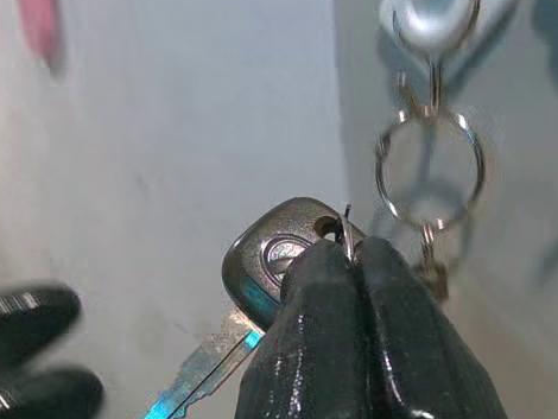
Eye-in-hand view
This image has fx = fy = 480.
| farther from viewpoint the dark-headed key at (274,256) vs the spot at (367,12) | The spot at (367,12). |
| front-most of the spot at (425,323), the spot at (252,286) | The spot at (425,323). |
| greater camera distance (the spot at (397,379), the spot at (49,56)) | The spot at (49,56). |
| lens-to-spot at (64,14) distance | 45.4 cm. |
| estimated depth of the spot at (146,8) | 32.0 cm. |
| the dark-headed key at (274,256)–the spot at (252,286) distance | 0.9 cm. |
